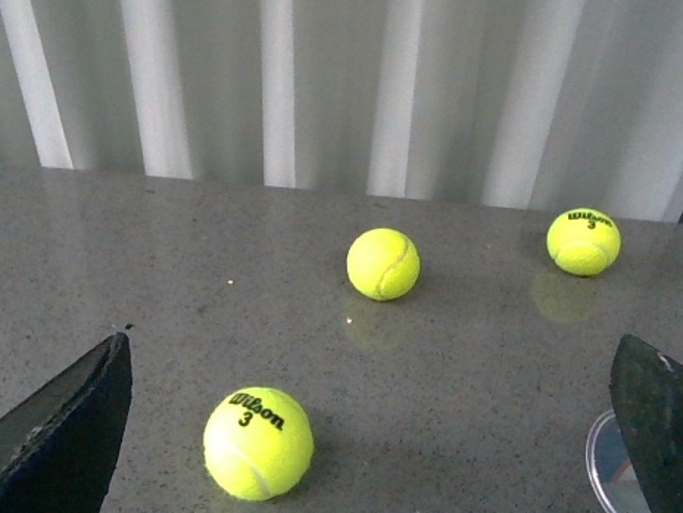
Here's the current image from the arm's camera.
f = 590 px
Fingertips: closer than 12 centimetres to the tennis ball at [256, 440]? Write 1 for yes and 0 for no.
0

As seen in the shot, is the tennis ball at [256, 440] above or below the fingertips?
below

